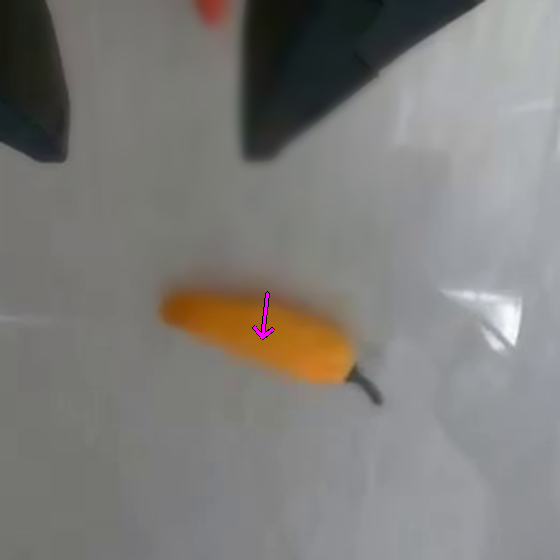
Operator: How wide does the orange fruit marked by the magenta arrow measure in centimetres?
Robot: 1.7cm
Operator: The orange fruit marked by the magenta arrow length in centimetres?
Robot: 5.6cm
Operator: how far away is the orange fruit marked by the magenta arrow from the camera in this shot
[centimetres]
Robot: 18.8cm
